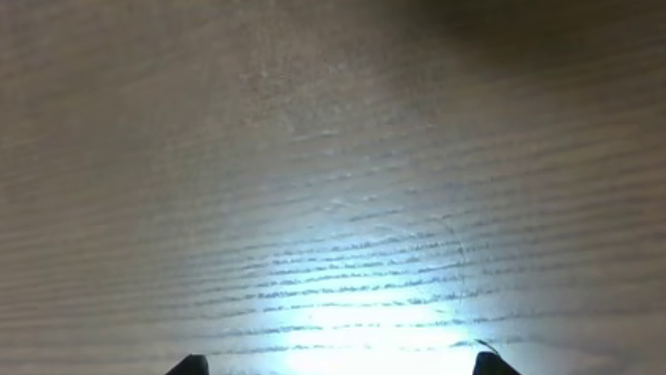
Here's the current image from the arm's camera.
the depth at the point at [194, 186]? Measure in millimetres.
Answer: Approx. 206 mm.
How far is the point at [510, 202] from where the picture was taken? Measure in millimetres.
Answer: Approx. 184 mm.
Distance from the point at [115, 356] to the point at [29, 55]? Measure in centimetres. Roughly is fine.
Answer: Approx. 13 cm.
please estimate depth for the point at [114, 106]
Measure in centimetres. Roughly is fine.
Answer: Approx. 21 cm.
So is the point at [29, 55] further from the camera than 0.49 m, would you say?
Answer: No.
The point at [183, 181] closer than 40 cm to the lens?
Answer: Yes.
